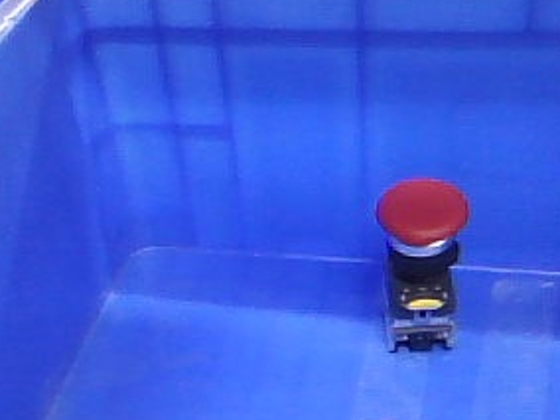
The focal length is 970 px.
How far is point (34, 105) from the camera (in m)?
0.422
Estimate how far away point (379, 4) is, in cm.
41.0
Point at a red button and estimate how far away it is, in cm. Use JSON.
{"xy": [422, 211], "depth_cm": 41.2}
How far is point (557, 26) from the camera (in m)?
0.397
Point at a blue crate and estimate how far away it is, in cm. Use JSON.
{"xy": [75, 316], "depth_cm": 47.8}
